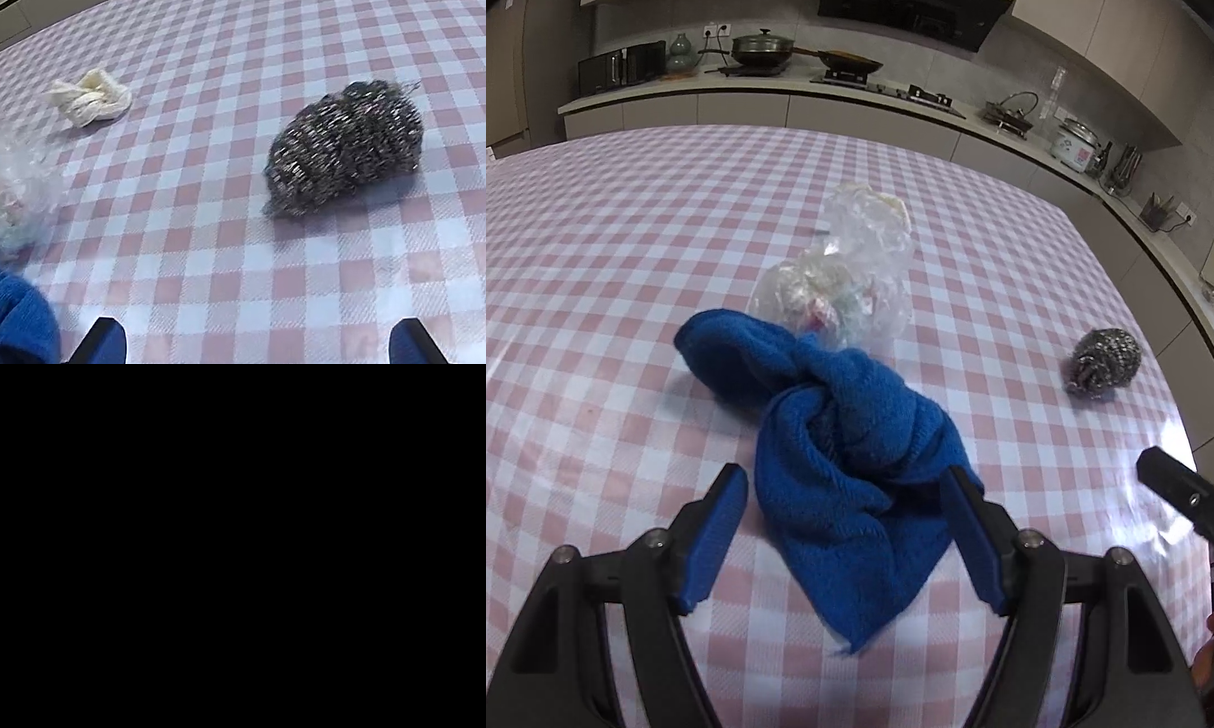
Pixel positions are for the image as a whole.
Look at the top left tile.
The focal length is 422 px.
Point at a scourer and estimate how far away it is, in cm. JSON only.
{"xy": [347, 145], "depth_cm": 16.5}
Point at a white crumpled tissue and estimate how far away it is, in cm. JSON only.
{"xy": [91, 100], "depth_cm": 28.3}
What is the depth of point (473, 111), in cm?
19.8
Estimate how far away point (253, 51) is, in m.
0.294
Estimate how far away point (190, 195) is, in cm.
22.3
